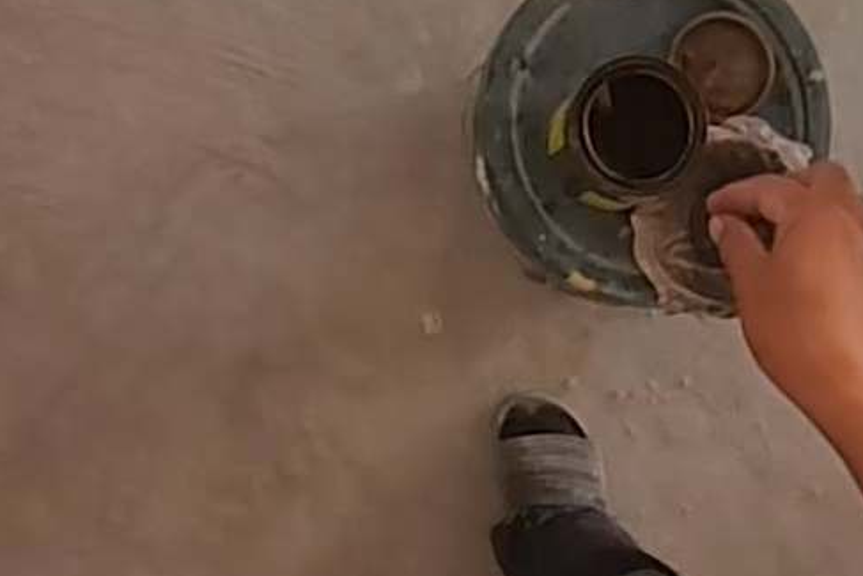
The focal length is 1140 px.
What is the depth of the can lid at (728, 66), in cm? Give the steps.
Edge pixels: (695, 19), (756, 109)
Physical size: about 9.4 cm
Size in pixels = sqrt((756 - 695)^2 + (109 - 19)^2) = 109 px
Distance from the camera = focal length * physical size / size in pixels = 1140 * 9.4 / 109 = 98.3 cm
